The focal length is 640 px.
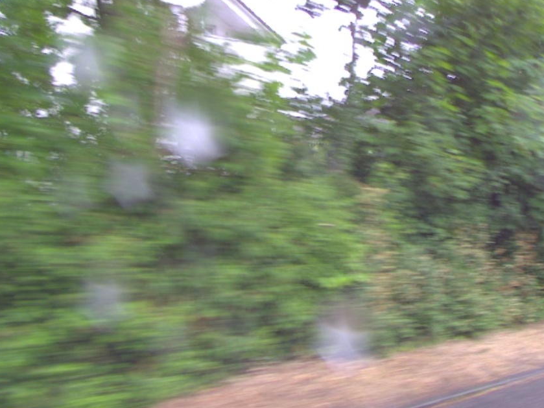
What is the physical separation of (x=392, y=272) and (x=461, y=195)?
1.98 m

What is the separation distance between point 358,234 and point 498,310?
7.75ft

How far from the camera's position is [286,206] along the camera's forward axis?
217 inches

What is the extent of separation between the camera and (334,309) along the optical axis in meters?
5.63

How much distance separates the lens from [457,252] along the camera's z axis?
691 centimetres

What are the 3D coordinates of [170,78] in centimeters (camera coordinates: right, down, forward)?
(-86, -102, 552)

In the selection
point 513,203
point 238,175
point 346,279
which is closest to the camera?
point 346,279

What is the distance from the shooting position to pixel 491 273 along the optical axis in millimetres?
7332

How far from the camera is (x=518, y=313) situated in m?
7.68

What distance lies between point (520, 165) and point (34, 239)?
216 inches

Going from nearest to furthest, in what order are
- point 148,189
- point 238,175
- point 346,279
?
point 148,189 < point 346,279 < point 238,175

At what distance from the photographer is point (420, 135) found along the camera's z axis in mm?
6818

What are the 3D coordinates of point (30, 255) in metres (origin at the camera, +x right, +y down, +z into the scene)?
(-2.57, 0.53, 6.83)

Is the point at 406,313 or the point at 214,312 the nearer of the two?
the point at 214,312

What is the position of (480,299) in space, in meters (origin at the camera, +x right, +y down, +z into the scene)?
(2.22, 0.98, 6.82)

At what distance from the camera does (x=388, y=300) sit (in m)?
6.03

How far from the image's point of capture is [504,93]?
7937 mm

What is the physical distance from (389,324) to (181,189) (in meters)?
2.28

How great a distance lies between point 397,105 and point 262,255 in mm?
3539

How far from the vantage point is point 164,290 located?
16.1 ft

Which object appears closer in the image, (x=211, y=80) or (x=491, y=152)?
(x=211, y=80)

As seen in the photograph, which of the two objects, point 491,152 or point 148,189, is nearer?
point 148,189

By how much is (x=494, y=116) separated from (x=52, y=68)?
17.3ft
